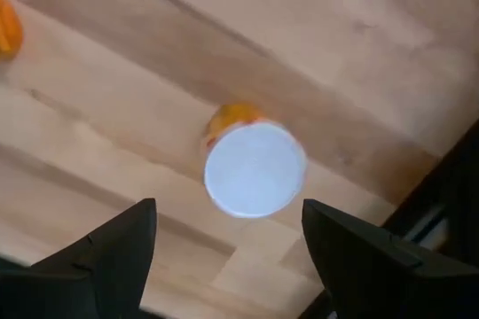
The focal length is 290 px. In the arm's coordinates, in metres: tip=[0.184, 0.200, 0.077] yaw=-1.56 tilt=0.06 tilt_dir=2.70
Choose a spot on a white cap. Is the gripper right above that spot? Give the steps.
White cap: pixel (255, 164)
Spot straight below the gripper: (230, 181)
Error right in the picture ≈ 0.011 m
Error up in the picture ≈ 0.008 m
Picture right, in the arm's axes = (cos(yaw), sin(yaw)) = (cos(-1.56), sin(-1.56)) = (0.011, -1.000)
Picture up, in the arm's axes = (-sin(yaw), cos(yaw)) = (1.000, 0.011)
Move = error right × picture right + error up × picture up = 0.011 × (0.011, -1.000) + 0.008 × (1.000, 0.011) = (0.008, -0.011) m
Target = tip + move = (0.184, 0.200) + (0.008, -0.011) = (0.192, 0.189) m
Length of the move = √(0.008² + (-0.011)²) = 0.014 m
Lined up (within 0.02 m)? 0.014 < 0.02, so yes
